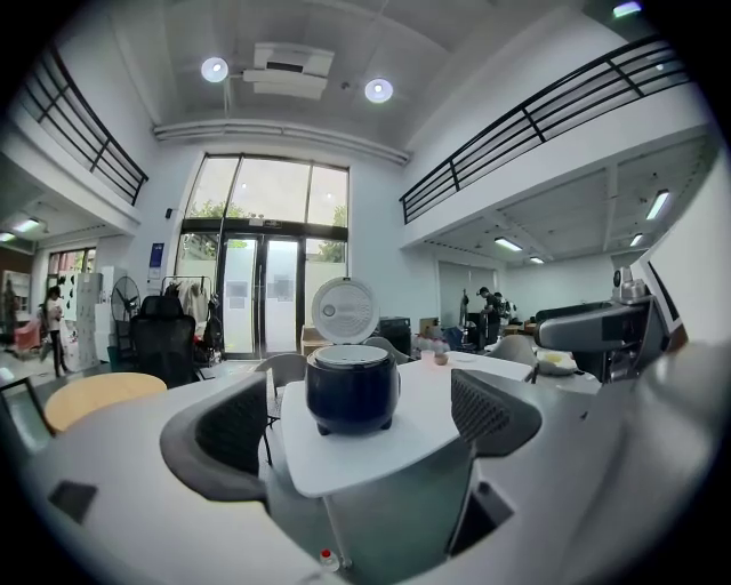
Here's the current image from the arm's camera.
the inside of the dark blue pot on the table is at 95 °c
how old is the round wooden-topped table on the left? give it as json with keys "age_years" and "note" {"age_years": null, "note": "can't tell the table's age from a photo"}
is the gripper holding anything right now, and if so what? no, the gripper looks empty, with nothing between its fingers.
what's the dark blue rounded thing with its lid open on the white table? looks like a rice cooker
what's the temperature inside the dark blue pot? 95 °c
How far is it from pixel (x=361, y=440) over to the cooker seen at (x=352, y=389)? 0.23 m.
